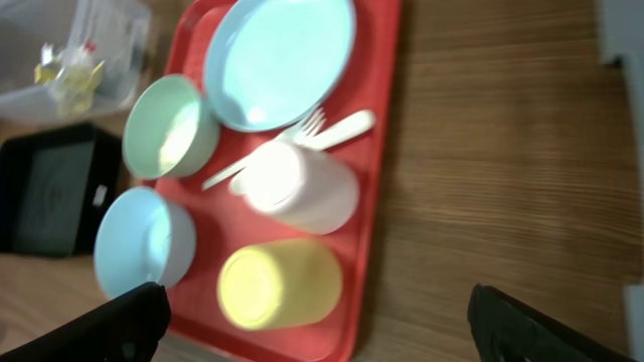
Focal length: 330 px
(1) What's the depth of point (608, 146) in this frame?
Solution: Roughly 224 mm.
(2) How far is point (622, 97) from where the picture was taken?
Solution: Roughly 227 mm.
(3) Report the point-to-point distance between point (104, 323) and point (160, 245).
Solution: Roughly 346 mm.
